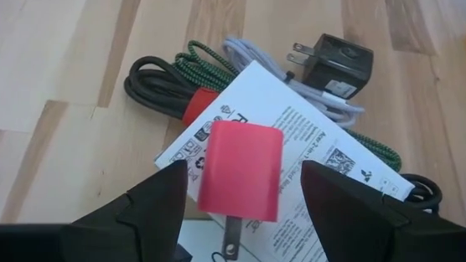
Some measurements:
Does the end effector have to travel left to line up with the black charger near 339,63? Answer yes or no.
No
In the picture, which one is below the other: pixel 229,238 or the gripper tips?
Pixel 229,238 appears below the gripper tips in the picture.
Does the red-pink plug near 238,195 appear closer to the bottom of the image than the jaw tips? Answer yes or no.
Yes.
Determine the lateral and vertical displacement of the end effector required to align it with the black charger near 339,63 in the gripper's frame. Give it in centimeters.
Move 7.0 centimeters to the right and 2.9 centimeters up.
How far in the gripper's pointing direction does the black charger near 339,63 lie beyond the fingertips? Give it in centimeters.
About 9.2 centimeters, forward only.
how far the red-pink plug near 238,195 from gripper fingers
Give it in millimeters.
Around 11 millimeters to the red-pink plug near 238,195.
